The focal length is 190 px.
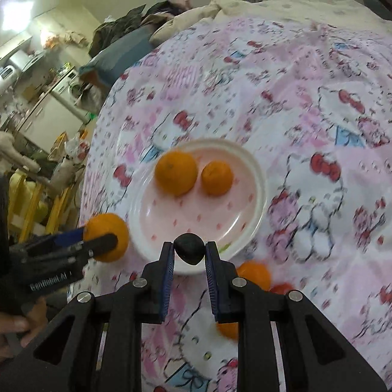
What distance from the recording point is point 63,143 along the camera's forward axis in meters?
1.585

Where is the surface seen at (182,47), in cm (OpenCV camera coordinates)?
(-3.8, -48.0, 46.2)

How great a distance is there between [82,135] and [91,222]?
2314 millimetres

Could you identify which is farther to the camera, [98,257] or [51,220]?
[51,220]

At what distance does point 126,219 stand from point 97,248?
0.423ft

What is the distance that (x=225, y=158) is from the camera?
0.260 metres

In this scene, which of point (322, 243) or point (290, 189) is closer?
point (322, 243)

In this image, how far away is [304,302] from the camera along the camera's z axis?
0.061 meters

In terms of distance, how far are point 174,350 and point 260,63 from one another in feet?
1.786

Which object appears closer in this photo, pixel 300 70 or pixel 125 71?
pixel 300 70

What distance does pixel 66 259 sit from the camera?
0.398 ft

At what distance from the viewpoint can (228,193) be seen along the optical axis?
0.246m

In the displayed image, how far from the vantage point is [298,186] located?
198 millimetres

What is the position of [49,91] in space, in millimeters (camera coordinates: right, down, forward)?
(-1901, -1401, 1566)

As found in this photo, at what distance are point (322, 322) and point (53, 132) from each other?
2.642 m

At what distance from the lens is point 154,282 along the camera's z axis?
0.080 m

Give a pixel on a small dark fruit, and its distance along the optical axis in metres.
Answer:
[189,245], 0.117 metres

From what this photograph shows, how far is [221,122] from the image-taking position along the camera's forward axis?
298mm
